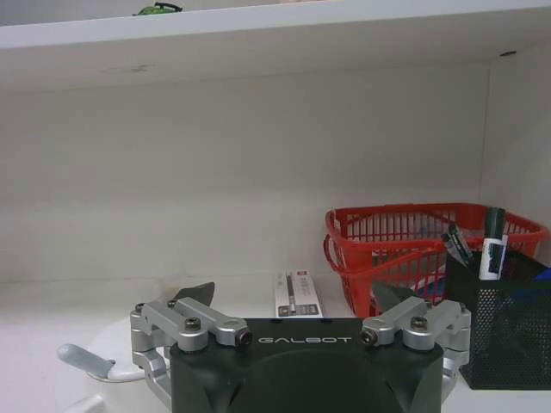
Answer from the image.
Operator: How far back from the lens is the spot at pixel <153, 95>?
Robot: 527 mm or so.
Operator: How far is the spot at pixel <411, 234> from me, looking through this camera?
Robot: Depth: 545 mm.
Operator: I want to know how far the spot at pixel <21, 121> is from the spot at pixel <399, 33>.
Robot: 583 mm
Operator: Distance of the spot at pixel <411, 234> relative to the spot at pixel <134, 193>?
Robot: Roughly 461 mm in a straight line.
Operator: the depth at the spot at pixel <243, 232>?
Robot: Around 574 mm.
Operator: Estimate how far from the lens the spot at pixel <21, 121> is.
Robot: Approximately 549 mm.
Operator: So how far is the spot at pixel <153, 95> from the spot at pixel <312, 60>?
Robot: I'd say 262 mm.
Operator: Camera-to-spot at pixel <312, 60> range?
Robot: 417 mm, roughly.
